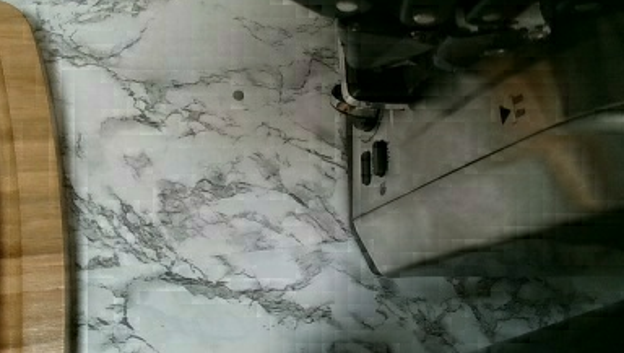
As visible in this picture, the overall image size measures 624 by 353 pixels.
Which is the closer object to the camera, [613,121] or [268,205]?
[613,121]

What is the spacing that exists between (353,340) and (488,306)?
0.08m

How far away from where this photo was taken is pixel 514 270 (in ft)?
0.97

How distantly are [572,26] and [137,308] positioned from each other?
20.8cm

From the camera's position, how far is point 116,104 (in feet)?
0.84

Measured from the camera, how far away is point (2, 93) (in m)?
0.23

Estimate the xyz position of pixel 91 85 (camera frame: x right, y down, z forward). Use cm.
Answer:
(-11.2, -4.6, 25.5)

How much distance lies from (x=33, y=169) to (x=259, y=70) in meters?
0.12

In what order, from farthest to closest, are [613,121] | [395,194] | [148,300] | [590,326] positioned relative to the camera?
1. [590,326]
2. [148,300]
3. [395,194]
4. [613,121]

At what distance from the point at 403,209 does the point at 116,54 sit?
0.559 ft

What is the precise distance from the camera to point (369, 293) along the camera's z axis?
0.27 meters

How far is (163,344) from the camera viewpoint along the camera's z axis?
234 mm

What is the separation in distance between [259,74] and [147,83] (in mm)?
61

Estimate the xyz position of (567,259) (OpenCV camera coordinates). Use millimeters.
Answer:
(156, 50, 308)

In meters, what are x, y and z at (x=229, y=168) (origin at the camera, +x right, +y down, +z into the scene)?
(-0.043, -0.004, 0.265)

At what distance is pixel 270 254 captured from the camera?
10.18 inches

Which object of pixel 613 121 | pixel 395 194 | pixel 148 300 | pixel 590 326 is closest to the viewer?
pixel 613 121

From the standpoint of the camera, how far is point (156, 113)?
0.857ft

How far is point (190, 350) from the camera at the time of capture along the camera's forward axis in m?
0.24

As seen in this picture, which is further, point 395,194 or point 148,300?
point 148,300

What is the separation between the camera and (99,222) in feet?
0.79

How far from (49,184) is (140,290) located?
0.06 meters

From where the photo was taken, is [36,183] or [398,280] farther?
[398,280]
